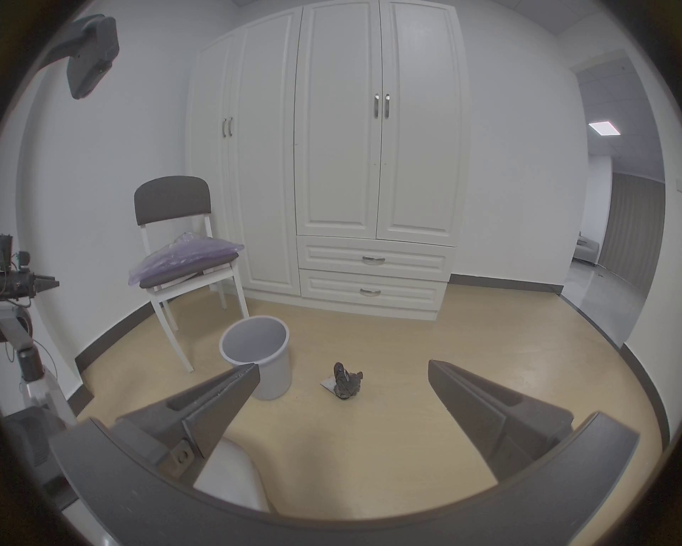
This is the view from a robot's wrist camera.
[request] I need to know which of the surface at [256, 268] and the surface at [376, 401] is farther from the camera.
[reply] The surface at [256, 268]
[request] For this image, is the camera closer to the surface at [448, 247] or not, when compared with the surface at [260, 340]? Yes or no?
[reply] No
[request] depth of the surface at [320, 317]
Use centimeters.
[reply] Roughly 102.6 centimeters
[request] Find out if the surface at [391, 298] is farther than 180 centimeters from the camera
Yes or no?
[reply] No
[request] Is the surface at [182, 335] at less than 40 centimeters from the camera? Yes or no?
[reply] No
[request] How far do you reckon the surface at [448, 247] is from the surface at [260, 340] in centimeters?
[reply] Roughly 91.4 centimeters
